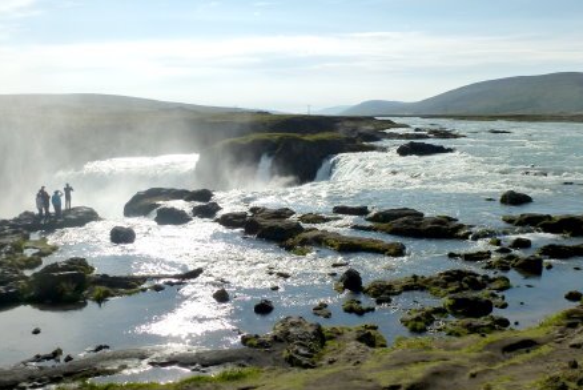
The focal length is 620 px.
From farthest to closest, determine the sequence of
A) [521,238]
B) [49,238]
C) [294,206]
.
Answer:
[294,206] → [49,238] → [521,238]

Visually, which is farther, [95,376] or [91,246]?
[91,246]

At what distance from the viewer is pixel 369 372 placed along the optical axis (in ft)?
69.4

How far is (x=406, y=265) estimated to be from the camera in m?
41.4

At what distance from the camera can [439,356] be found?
2247 centimetres

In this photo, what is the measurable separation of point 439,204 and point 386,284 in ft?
81.6

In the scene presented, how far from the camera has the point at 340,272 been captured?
40.3 meters

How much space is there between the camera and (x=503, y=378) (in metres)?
18.7

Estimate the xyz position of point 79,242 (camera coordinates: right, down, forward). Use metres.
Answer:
(-18.10, 4.09, 52.68)

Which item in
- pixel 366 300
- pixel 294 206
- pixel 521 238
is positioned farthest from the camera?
pixel 294 206

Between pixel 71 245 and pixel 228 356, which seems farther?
pixel 71 245

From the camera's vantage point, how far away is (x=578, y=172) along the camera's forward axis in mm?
72720

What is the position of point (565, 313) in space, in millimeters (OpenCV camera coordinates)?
(11716, 5082, 27220)

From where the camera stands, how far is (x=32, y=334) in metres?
30.5

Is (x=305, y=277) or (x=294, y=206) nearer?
(x=305, y=277)

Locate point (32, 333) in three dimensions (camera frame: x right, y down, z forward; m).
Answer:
(-12.87, 6.89, 30.65)

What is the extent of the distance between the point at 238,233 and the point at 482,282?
24.0 meters

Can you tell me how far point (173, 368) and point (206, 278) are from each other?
1446 cm

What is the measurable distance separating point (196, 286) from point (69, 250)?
16.5 m

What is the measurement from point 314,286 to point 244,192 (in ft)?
133

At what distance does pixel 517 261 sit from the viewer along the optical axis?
39650mm

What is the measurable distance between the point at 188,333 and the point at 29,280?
13.4 m

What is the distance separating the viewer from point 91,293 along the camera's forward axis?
37475 mm
